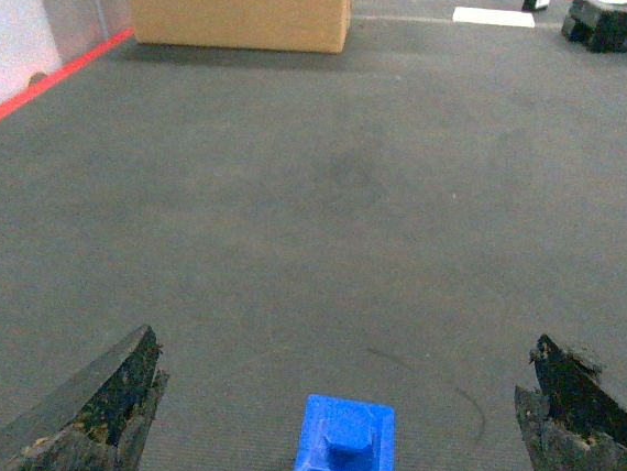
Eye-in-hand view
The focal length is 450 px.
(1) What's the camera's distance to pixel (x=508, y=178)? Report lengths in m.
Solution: 0.558 m
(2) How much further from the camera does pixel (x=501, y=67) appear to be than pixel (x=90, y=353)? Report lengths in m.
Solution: 0.580 m
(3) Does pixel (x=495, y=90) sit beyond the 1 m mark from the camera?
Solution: no
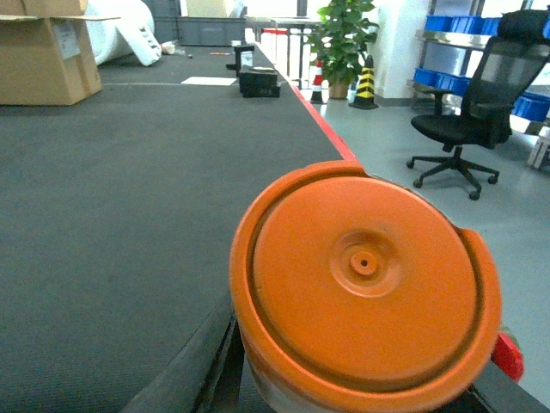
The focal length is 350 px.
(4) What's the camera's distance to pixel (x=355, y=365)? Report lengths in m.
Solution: 0.061 m
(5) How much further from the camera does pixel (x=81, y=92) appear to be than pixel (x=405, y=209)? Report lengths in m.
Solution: 1.087 m
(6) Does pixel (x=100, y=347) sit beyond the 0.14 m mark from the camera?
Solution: yes
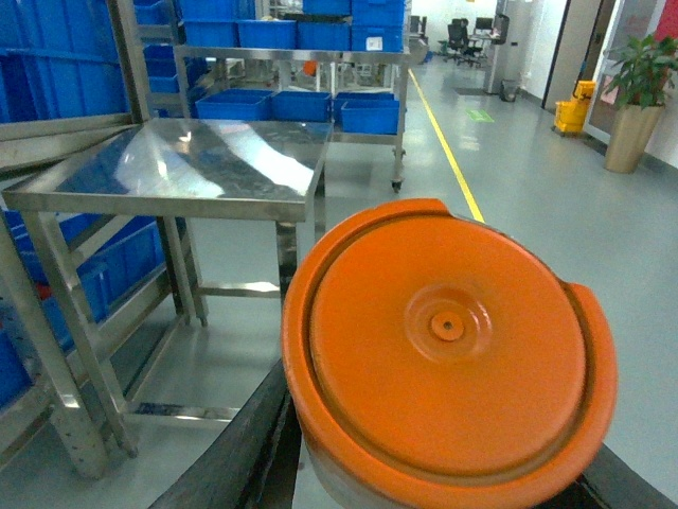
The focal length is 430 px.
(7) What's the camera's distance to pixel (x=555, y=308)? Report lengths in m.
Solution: 0.066 m
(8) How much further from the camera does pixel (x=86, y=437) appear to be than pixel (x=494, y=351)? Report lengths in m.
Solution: 0.939 m
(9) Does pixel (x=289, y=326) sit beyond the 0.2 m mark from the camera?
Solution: no
